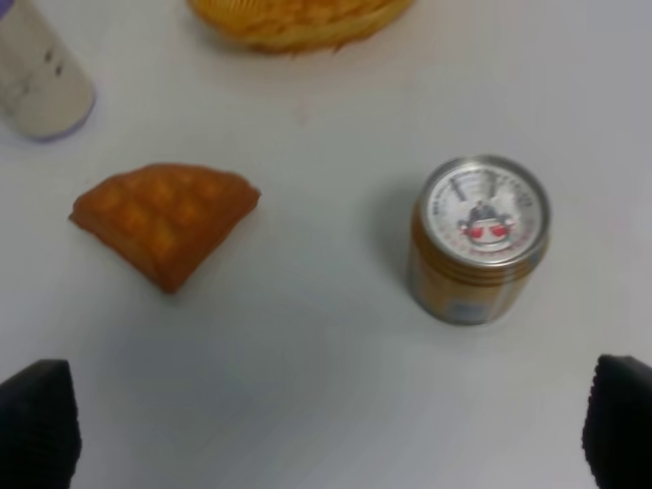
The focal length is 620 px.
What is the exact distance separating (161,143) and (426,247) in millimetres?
222

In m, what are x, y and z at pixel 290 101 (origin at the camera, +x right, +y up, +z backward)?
(-0.025, 0.098, -0.423)

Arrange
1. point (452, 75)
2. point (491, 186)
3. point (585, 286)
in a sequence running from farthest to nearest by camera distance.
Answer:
point (452, 75), point (585, 286), point (491, 186)

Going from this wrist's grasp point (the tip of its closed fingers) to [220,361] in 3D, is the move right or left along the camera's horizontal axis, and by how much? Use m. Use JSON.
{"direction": "left", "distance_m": 0.062}

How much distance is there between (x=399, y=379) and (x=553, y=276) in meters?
0.10

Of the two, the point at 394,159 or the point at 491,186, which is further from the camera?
the point at 394,159

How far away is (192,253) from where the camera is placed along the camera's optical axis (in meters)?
0.36

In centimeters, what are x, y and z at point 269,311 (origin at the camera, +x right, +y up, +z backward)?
(-3.3, -3.8, -35.3)

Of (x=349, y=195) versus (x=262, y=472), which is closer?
(x=262, y=472)

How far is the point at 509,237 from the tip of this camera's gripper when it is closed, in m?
0.17

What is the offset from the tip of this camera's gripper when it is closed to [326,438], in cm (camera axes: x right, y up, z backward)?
(-0.3, -6.9, -19.8)

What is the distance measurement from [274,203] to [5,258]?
0.17 meters

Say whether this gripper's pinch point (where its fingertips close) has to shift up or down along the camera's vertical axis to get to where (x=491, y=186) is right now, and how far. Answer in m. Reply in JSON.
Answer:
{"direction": "up", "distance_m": 0.056}

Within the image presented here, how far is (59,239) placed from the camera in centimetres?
39.1

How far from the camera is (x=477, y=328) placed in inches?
13.24

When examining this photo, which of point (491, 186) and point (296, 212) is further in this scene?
point (296, 212)

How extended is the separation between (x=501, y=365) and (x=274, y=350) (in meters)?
0.12

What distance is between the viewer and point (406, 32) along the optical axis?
445 millimetres

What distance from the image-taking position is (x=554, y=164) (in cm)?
38.2

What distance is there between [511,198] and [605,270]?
109mm

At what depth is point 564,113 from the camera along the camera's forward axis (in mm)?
400

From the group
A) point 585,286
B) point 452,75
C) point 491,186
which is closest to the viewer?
point 491,186

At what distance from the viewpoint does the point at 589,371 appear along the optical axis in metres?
0.32

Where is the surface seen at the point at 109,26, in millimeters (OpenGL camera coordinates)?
(-163, 163, -467)

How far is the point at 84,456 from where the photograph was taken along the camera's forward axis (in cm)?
32.6

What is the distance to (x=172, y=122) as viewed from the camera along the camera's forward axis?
42.3 centimetres

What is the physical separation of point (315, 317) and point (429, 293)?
7.0cm
